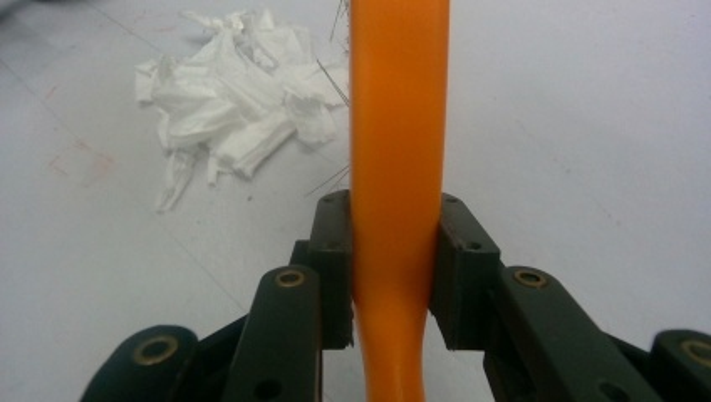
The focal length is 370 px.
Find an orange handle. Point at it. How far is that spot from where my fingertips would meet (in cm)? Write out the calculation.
Where the fingertips would meet: at (383, 221), depth ~ 11.2 cm
Orange handle: at (398, 27), depth ~ 7.7 cm
Ahead = object depth - fingertip depth = 7.7 - 11.2 = -3.5 cm
Right of the fingertips ~ 0.0 cm
Down from the fingertips ~ -4.3 cm
Distance = sqrt(ahead**2 + right**2 + down**2) = sqrt((-3.5)**2 + 0.0**2 + (-4.3)**2) = 5.5 cm
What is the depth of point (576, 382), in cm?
4.7
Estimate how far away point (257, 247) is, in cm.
19.5
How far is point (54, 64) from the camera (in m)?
0.312
